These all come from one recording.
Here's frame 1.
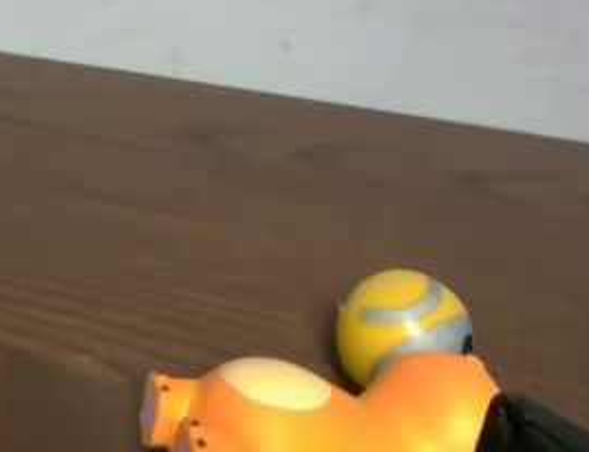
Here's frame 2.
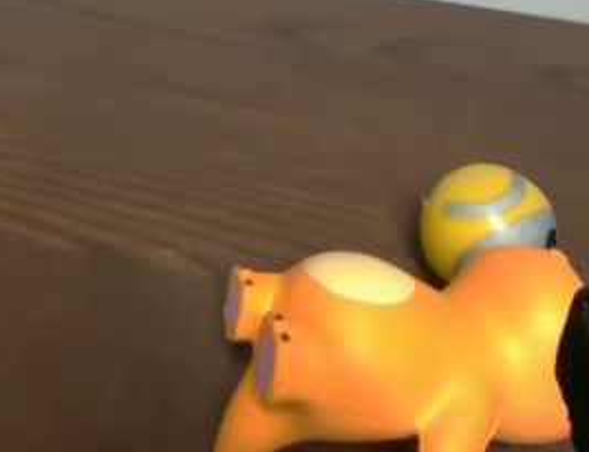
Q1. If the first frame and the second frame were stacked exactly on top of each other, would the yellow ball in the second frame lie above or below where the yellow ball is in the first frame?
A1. above

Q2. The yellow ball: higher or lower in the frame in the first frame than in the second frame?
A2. lower

